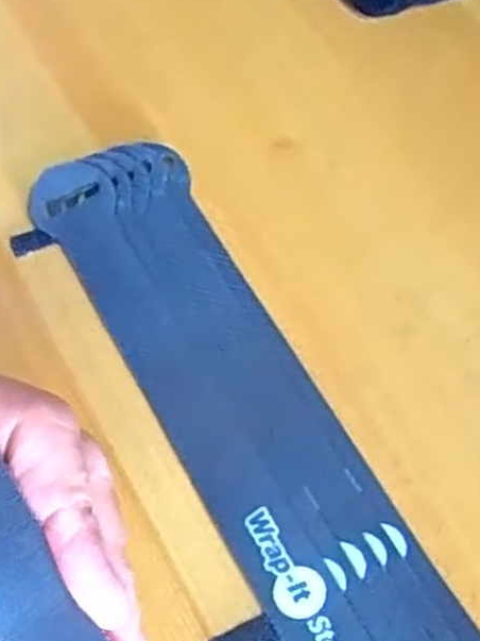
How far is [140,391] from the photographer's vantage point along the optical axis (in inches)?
9.35

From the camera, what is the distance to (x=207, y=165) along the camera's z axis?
0.290 metres

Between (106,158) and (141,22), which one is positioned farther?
(141,22)

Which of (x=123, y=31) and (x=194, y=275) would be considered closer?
(x=194, y=275)

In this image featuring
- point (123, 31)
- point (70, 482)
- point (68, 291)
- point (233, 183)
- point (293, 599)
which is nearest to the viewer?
point (70, 482)

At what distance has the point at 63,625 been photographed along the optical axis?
15.3 centimetres

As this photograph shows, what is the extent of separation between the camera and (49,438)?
16.4 centimetres

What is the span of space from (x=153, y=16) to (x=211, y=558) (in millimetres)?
229

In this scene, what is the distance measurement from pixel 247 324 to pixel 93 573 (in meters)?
0.109

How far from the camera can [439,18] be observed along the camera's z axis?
1.153 ft

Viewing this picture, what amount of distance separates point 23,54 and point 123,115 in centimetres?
4.8

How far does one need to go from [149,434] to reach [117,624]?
77mm

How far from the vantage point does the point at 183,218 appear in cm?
27.5

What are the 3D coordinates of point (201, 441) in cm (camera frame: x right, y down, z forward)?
(-1.1, 3.4, 22.7)

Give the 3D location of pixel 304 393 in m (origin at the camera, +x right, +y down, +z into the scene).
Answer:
(0.018, 0.021, 0.237)

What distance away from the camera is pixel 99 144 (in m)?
0.291

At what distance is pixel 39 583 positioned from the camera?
154mm

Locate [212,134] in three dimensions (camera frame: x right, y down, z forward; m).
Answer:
(-0.010, -0.063, 0.300)

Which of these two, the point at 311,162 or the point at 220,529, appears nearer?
the point at 220,529

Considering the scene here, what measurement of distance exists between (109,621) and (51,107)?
0.199m

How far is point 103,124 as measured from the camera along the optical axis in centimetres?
29.9

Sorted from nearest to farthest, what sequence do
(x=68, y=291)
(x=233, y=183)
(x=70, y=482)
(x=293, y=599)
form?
(x=70, y=482), (x=293, y=599), (x=68, y=291), (x=233, y=183)

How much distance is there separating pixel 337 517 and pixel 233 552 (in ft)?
0.096
